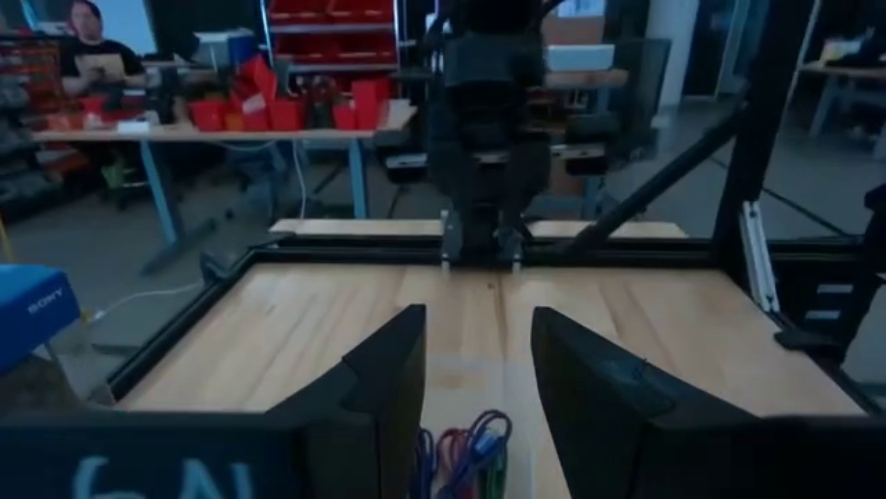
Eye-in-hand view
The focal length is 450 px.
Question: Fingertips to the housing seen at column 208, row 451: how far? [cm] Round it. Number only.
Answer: 8

